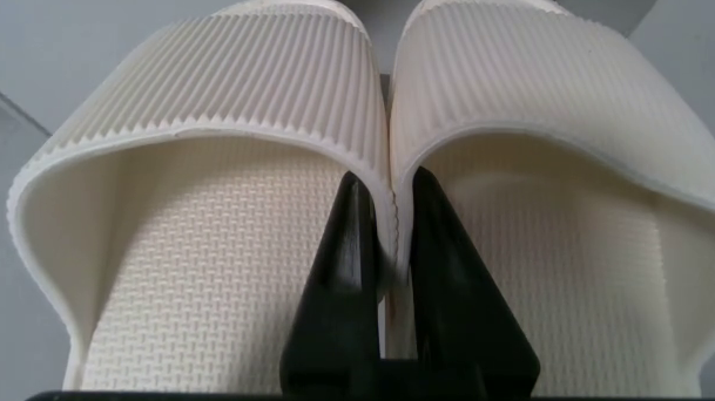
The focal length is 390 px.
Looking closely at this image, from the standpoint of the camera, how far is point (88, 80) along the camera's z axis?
28.9cm

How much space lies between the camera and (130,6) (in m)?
0.240

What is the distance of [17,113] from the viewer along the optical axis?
12.81 inches

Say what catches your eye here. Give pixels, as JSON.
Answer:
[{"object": "white slippers", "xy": [222, 231]}]

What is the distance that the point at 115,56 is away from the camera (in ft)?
0.887

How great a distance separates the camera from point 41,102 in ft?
1.026

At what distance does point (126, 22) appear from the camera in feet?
0.819
